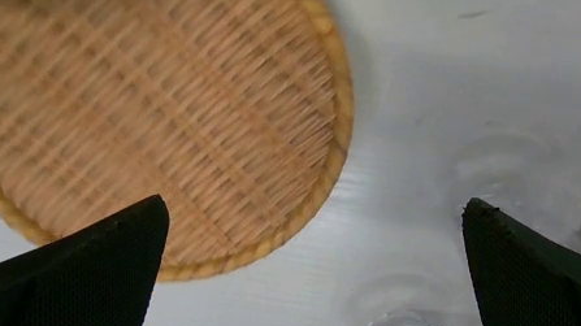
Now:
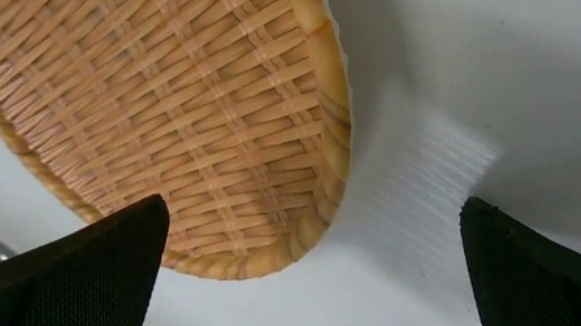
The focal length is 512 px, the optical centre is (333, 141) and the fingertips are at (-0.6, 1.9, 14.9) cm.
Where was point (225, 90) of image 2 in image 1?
[251, 103]
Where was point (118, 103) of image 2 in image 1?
[148, 156]
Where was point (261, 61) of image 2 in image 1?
[282, 69]
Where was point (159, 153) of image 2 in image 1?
[191, 182]
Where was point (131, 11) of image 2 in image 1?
[166, 76]
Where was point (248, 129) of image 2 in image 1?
[272, 124]
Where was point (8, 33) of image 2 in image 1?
[36, 133]
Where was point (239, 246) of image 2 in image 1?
[277, 218]
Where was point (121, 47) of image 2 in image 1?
[152, 108]
